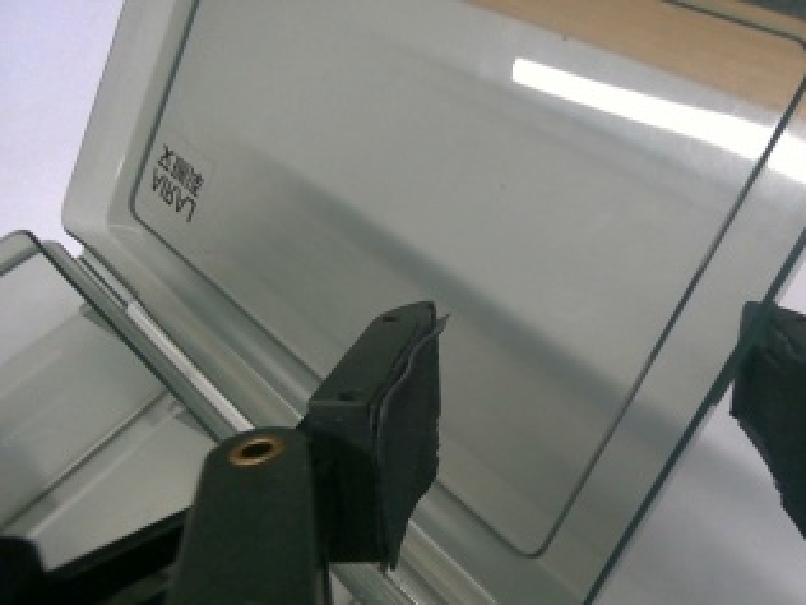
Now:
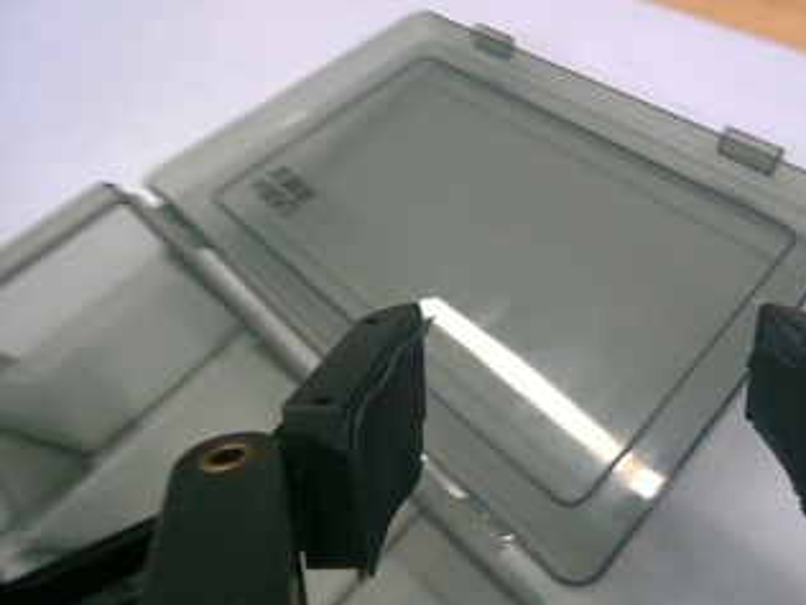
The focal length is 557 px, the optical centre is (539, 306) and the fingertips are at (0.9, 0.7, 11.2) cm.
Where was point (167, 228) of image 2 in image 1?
[87, 283]
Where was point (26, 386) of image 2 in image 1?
out of view
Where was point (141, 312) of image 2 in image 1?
[55, 375]
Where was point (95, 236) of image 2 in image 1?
[9, 289]
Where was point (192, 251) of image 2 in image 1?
[121, 306]
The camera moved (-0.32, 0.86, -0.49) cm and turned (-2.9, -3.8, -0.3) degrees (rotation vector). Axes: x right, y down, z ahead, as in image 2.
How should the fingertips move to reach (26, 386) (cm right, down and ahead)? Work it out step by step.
In image 1: out of view, so can't triangulate
Estimated depth ≈ 15.0 cm
Right of the camera ≈ -14.0 cm
Down from the camera ≈ 2.2 cm
Offset = (right, down, depth) − fingertips = (-14.0, 2.2, 15.0) − (0.9, 0.7, 11.2) = (-14.9, 1.5, 3.8) cm
Is that point where the fingertips would close? no
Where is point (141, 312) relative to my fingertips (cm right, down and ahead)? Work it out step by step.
In image 1: (55, 375)
Lens distortion: small
Corrected for the turn = (55, 375) rotated by (2.9, 3.8, 0.3) degrees = (118, 341)
Shift in y = 341 − 312 = 29 px
Pixels from centre = 341 − 306 = 35 px
Depth = (focal length × move down − pixels from centre × move ahead) ÷ shift = (557 × 0.86 − 35 × (-0.49)) ÷ 29 = (479.02 − (-17.15)) ÷ 29 = 496.17 ÷ 29 = 17.1 cm
Right of the camera ≈ -12.4 cm
Down from the camera ≈ 0.2 cm
Offset = (right, down, depth) − fingertips = (-12.4, 0.2, 17.1) − (0.9, 0.7, 11.2) = (-13.3, -0.5, 5.9) cm
Is that point where the fingertips would close? no
